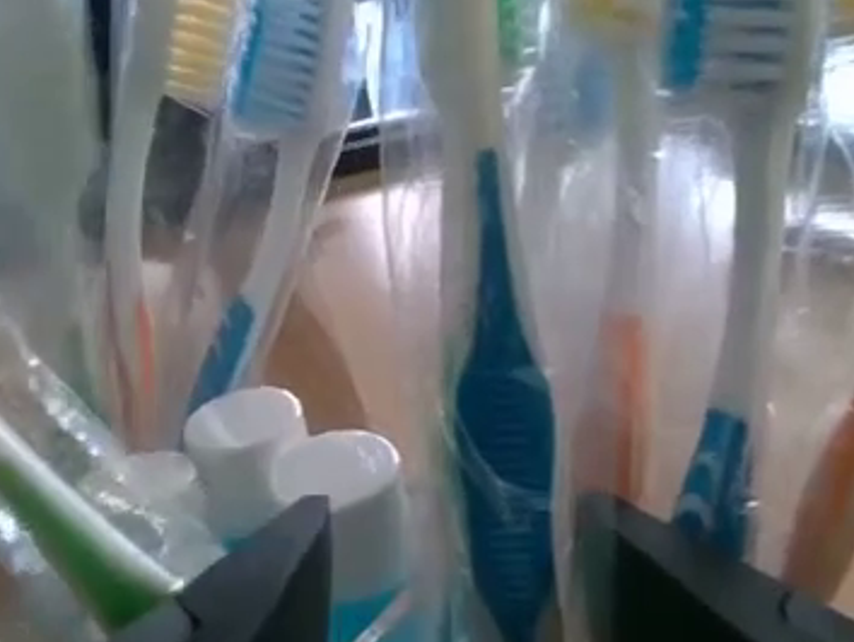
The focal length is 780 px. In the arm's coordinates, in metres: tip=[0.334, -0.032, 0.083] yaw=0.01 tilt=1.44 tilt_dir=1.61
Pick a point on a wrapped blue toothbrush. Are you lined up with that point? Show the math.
Wrapped blue toothbrush: pixel (502, 440)
Going straight down, the gripper lands at: (466, 519)
Gap right in the image ≈ 0.006 m
Gap up in the image ≈ -0.007 m (as if seen from straight overhead; perspective puts the point's pixel above the landing spot)
Image right, in the arm's axes = (cos(yaw), sin(yaw)) = (cos(0.01), sin(0.01)) = (1.000, 0.010)
Image up, in the arm's axes = (-sin(yaw), cos(yaw)) = (-0.010, 1.000)
Move = gap right × image right + gap up × image up = 0.006 × (1.000, 0.010) + (-0.007) × (-0.010, 1.000) = (0.006, -0.007) m
Target = tip + move = (0.334, -0.032) + (0.006, -0.007) = (0.340, -0.039) m
Length of the move = √(0.006² + (-0.007)²) = 0.009 m
Lined up (within 0.02 m)? 0.009 < 0.02, so yes
